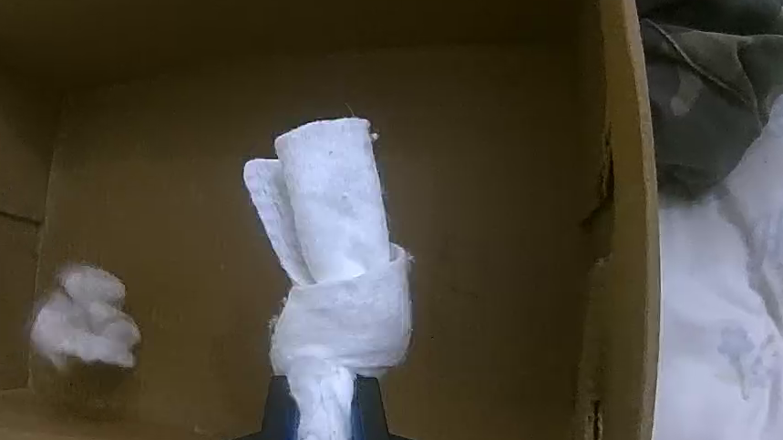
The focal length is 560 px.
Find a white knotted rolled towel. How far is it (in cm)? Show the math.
Position in the image: (339, 251)
Endpoints: (279, 314), (410, 295)
Apparent span = sqrt((410 - 279)^2 + (314 - 295)^2) = 132 px
True span ≈ 3.1 cm
Distance = focal length * true span / apparent span = 560 * 3.1 / 132 = 13.2 cm
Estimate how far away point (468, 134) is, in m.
0.220
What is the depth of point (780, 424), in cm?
16.0
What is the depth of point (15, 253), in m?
0.272
